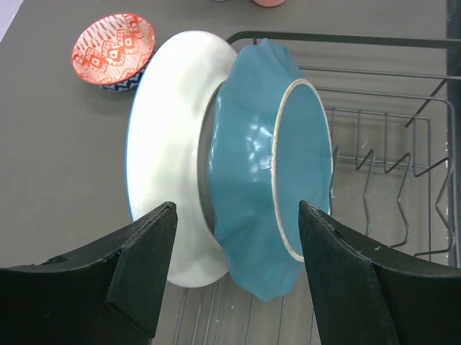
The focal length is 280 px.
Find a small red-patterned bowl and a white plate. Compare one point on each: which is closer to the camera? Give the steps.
Small red-patterned bowl: pixel (112, 52), depth ≈ 41.7 cm
White plate: pixel (192, 62), depth ≈ 17.9 cm
Comparison: 17.9 < 41.7
Answer: white plate
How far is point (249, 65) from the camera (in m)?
0.175
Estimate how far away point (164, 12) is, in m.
0.456
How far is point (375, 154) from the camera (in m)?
0.334
